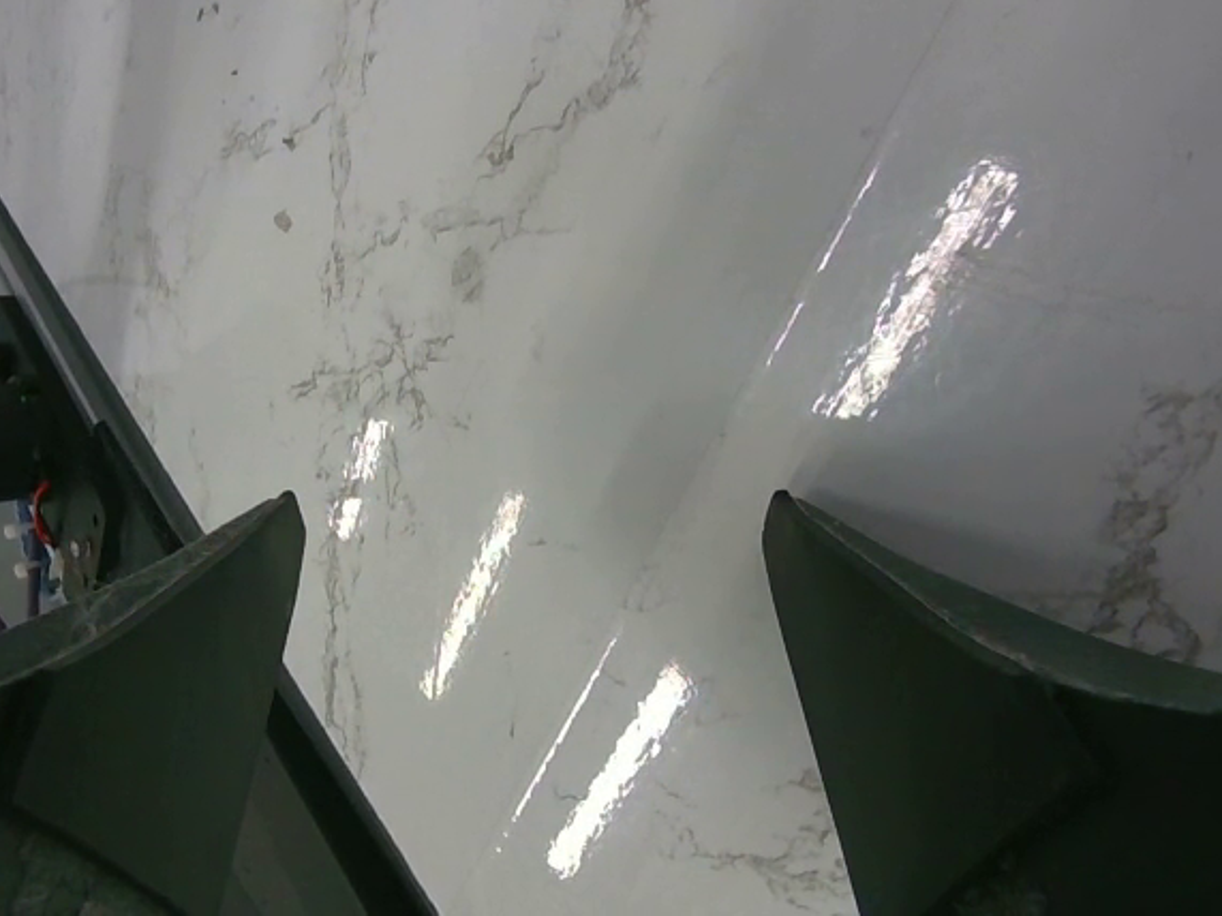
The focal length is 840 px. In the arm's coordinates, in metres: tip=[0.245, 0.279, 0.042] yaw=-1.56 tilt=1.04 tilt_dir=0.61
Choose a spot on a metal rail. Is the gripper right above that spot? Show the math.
Metal rail: pixel (144, 469)
Spot straight below the gripper: (650, 494)
Offset right in the image ~ -0.287 m
Offset up in the image ~ -0.025 m (measured in the arm's xy plane; from this camera angle, the point appears above the landing spot)
Image right, in the arm's axes = (cos(yaw), sin(yaw)) = (cos(-1.56), sin(-1.56)) = (0.011, -1.000)
Image up, in the arm's axes = (-sin(yaw), cos(yaw)) = (1.000, 0.011)
Move = offset right * image right + offset up * image up = -0.287 * (0.011, -1.000) + (-0.025) * (1.000, 0.011) = (-0.028, 0.287) m
Target = tip + move = (0.245, 0.279) + (-0.028, 0.287) = (0.217, 0.566) m
Distance to move = sqrt((-0.028)**2 + 0.287**2) = 0.288 m
Lined up (within 0.02 m)? 0.288 >= 0.02, so no
